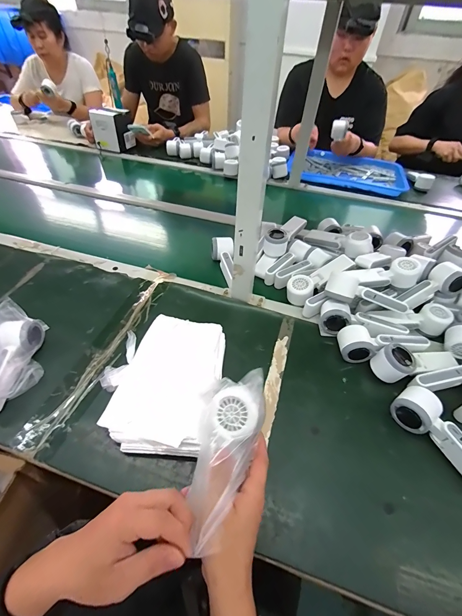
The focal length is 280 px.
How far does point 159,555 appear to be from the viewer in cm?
24.7

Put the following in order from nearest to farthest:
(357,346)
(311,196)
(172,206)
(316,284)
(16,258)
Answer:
(357,346), (316,284), (16,258), (172,206), (311,196)

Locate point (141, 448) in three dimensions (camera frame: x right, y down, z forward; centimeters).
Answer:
(-12.9, 20.4, 41.0)

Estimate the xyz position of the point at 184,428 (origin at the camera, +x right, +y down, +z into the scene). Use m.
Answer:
(-0.068, 0.175, 0.412)

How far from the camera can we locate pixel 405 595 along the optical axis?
335mm

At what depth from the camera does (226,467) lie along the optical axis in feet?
1.00

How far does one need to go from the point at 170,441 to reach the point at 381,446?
329 millimetres

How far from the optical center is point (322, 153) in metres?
1.29

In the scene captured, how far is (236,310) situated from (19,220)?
1.55 m

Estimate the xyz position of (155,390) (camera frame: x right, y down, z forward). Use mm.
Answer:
(-120, 132, 454)

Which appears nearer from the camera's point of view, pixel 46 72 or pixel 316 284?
pixel 316 284

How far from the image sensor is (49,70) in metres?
1.55

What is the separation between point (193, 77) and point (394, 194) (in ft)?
3.51

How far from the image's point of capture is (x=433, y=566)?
0.35 meters

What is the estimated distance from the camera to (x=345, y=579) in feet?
1.11

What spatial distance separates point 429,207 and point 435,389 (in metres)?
0.83

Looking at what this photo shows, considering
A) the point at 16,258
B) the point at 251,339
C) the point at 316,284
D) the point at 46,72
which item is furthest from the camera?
the point at 46,72

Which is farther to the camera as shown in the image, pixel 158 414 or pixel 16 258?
pixel 16 258

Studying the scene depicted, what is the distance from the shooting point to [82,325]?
58.4cm

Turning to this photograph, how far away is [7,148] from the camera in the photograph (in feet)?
4.34

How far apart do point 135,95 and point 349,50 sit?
102.2cm

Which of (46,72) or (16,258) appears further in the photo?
(46,72)

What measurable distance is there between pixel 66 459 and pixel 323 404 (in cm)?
40.6
